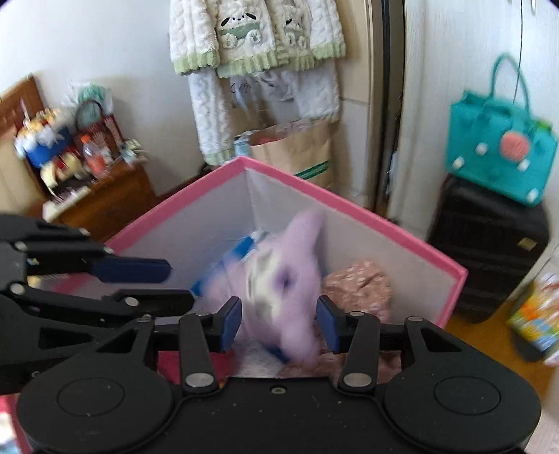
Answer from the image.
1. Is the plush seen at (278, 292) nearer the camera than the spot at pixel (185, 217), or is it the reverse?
plush seen at (278, 292)
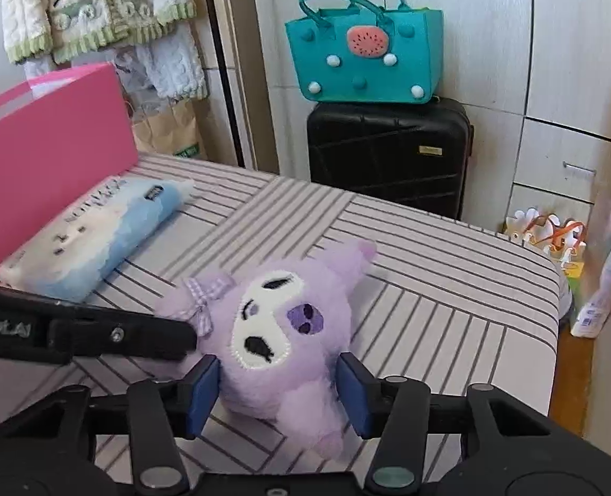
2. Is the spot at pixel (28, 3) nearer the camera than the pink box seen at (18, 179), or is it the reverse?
pink box seen at (18, 179)
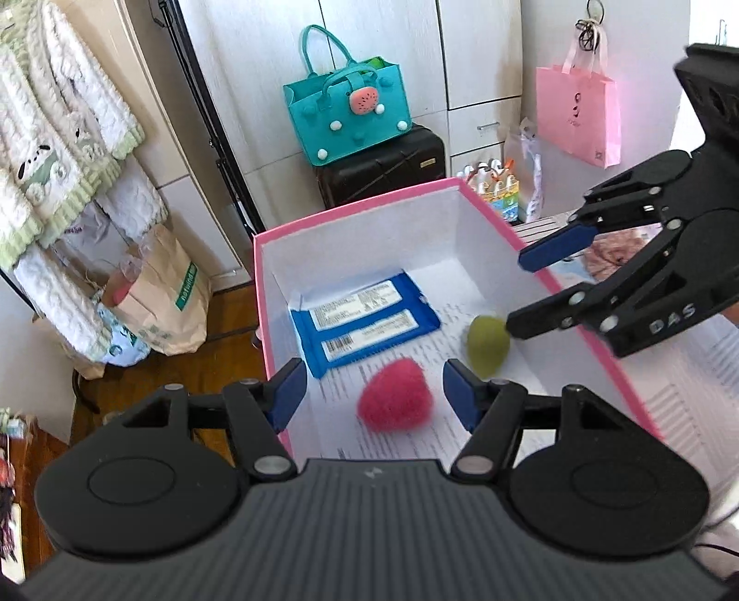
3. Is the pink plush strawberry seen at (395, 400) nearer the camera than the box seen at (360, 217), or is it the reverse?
pink plush strawberry
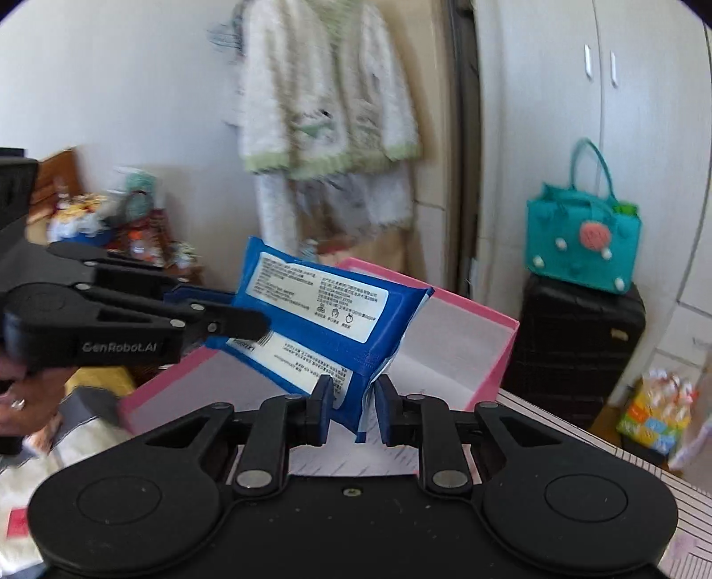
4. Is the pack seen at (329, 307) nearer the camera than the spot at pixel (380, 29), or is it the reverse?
pack seen at (329, 307)
